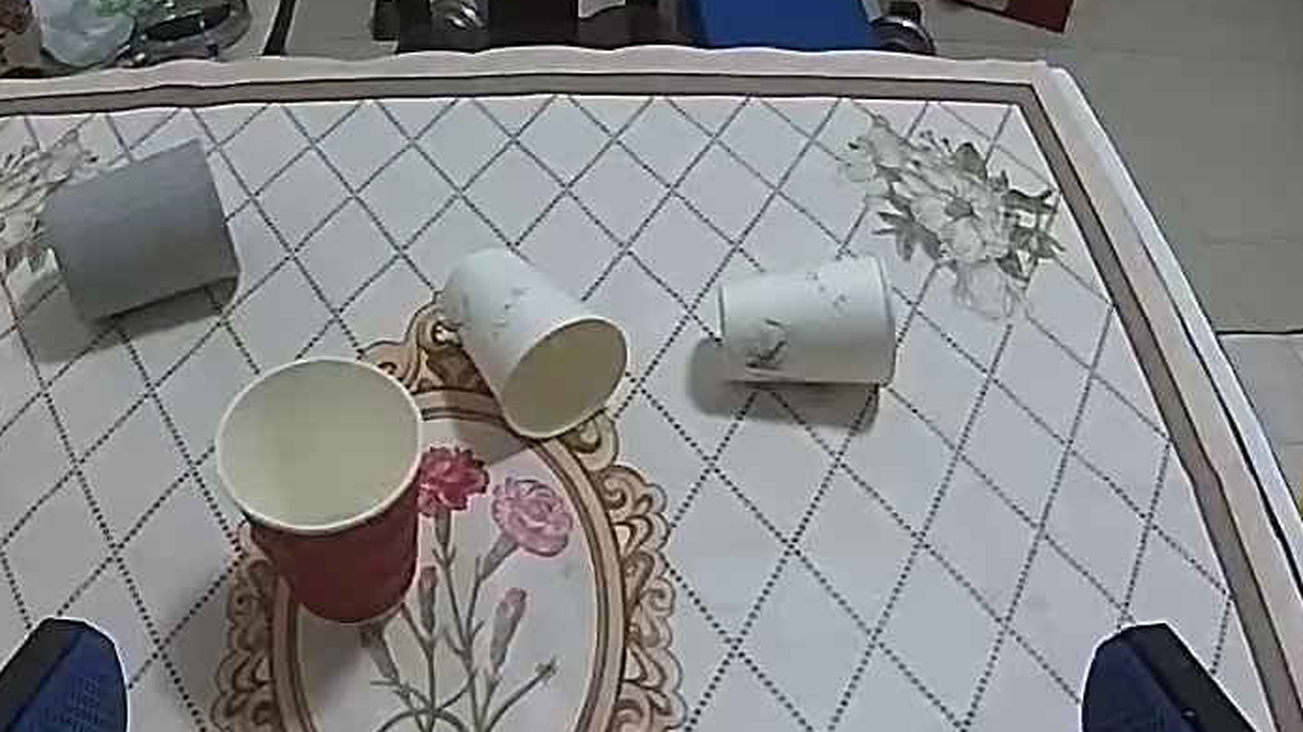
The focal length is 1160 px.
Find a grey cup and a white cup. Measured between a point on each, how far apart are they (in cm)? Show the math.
Grey cup: pixel (136, 233), depth ≈ 60.1 cm
White cup: pixel (552, 359), depth ≈ 56.7 cm
Offset across the image ≈ 24.1 cm
Depth offset = 60.1 − 56.7 = 3.4 cm
Total distance = √(offset across the image² + depth offset²) = √(24.1² + 3.4²) = 24.3 cm
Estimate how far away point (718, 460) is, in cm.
59.0
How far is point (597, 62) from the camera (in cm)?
82.9
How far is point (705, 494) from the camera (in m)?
0.576
